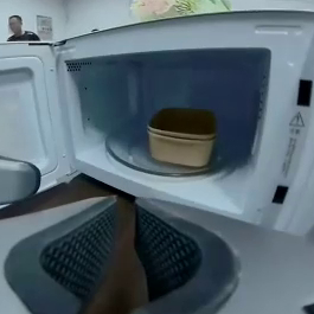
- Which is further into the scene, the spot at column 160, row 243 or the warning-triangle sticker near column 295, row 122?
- The warning-triangle sticker near column 295, row 122.
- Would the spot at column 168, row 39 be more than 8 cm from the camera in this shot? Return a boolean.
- True
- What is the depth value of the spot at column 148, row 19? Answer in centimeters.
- 20.3 cm.
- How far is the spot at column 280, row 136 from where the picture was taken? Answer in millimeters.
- 157 mm.
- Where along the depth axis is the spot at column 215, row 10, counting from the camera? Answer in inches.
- 7.6 in.
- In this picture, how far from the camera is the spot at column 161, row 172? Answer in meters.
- 0.280 m.
